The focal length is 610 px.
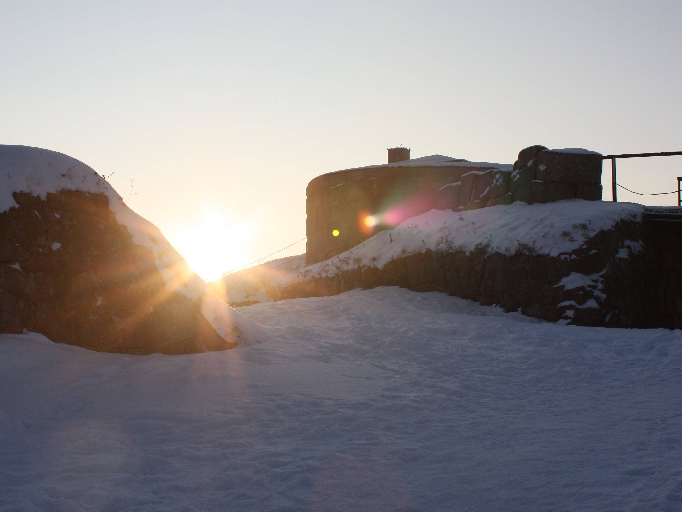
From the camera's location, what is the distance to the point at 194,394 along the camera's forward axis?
5410mm

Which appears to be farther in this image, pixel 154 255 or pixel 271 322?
pixel 271 322

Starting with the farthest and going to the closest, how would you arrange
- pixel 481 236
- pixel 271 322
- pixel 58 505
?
pixel 481 236 > pixel 271 322 > pixel 58 505

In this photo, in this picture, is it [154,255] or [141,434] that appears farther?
[154,255]

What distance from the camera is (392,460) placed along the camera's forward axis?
3977 millimetres

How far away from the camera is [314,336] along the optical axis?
854 cm

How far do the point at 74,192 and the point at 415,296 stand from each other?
7.45 meters

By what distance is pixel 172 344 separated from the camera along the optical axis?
6565mm

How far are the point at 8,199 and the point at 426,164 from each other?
1401 centimetres

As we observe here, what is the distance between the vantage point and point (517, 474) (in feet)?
12.1

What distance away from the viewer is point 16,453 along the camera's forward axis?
394 centimetres

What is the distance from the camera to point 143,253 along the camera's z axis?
22.4ft

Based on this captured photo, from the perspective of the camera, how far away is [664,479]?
3.49 m

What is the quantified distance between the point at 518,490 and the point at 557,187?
10482mm

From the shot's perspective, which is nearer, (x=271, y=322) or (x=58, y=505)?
(x=58, y=505)

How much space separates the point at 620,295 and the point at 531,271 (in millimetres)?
1426

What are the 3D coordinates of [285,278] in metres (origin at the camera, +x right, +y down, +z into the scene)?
(-1.59, 0.63, 17.29)

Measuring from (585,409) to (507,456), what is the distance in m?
1.52

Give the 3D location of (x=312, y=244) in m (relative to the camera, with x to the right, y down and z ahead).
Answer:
(-1.00, -0.40, 21.06)

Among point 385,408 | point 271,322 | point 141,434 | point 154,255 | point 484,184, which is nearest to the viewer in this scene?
point 141,434

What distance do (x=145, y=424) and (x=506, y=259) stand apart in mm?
8091

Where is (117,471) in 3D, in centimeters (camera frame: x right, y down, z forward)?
(-140, 134, 374)

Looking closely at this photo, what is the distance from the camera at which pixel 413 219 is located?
15.7 metres
